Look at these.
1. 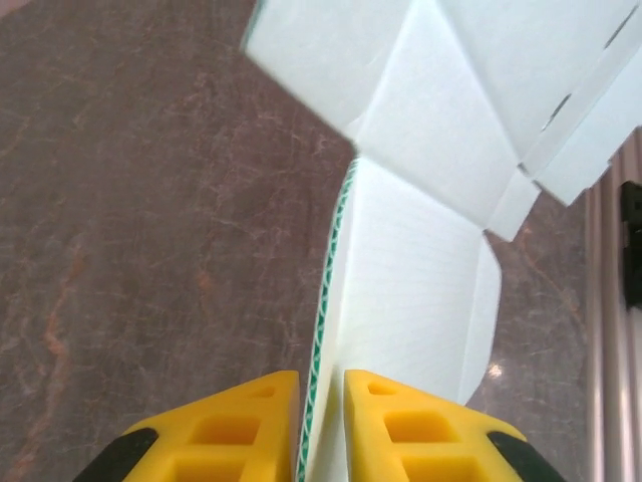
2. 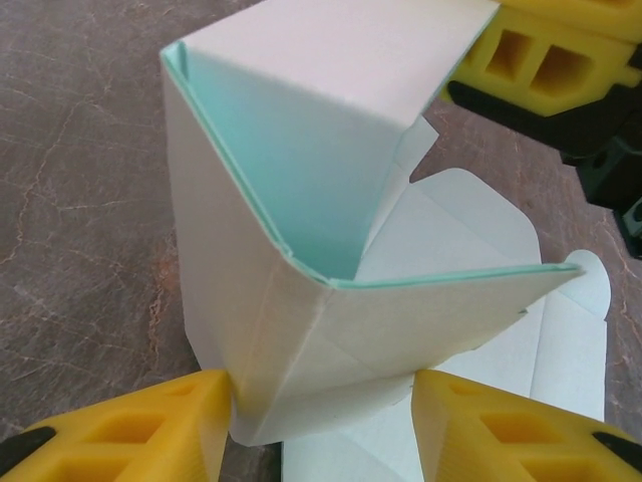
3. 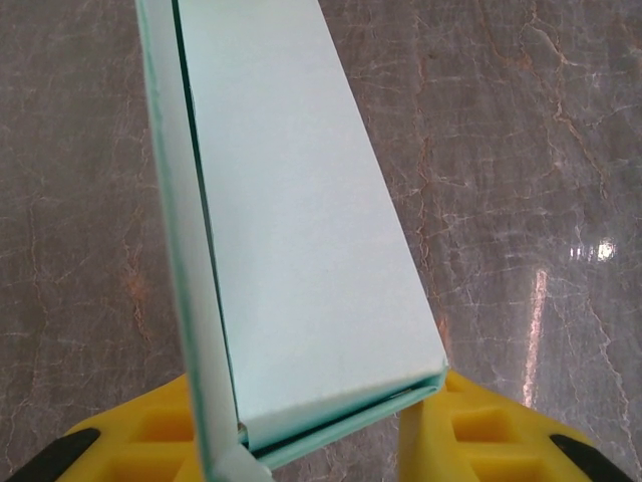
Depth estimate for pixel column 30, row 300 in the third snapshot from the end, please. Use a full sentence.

Pixel column 30, row 300 in the third snapshot from the end sits 29.2 cm from the camera.

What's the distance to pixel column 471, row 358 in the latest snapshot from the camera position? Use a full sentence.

The z-distance from the camera to pixel column 471, row 358 in the latest snapshot is 20.3 cm.

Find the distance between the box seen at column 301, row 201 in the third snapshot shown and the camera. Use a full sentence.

The picture puts the box seen at column 301, row 201 in the third snapshot shown at a depth of 8.0 cm.

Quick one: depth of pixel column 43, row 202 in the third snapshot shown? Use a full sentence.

By my estimate, pixel column 43, row 202 in the third snapshot shown is 23.5 cm from the camera.

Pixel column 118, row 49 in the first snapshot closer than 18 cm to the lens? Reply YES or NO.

NO

